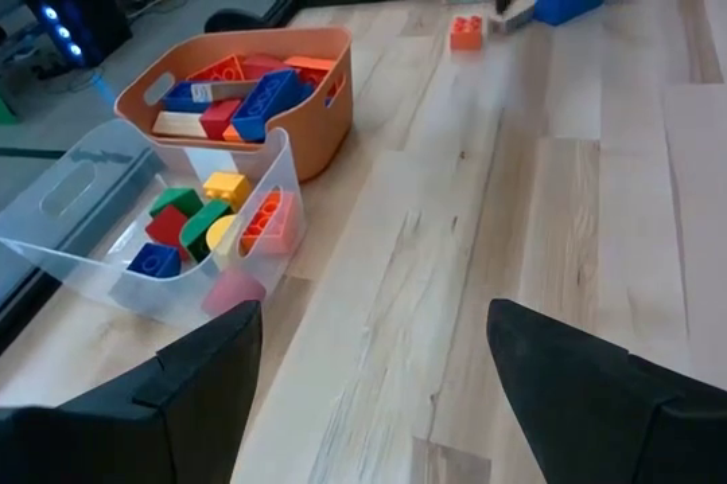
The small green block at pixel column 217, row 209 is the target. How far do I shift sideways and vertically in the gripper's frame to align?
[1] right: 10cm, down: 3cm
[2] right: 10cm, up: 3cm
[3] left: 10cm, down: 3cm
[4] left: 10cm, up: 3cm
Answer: 3
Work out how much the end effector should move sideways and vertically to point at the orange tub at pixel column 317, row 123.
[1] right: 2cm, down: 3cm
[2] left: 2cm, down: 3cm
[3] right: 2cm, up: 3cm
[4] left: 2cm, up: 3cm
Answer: 4
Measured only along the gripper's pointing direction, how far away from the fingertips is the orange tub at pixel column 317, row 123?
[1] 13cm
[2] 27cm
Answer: 2
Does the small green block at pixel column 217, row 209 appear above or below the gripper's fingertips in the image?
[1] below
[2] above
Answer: 2
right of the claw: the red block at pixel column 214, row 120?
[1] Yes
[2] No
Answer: 2
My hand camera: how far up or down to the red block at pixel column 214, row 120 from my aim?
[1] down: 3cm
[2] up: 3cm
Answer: 2
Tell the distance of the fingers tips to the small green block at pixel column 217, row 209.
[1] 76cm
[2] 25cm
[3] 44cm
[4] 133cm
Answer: 2
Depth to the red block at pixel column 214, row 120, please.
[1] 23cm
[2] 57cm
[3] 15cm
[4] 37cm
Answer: 4
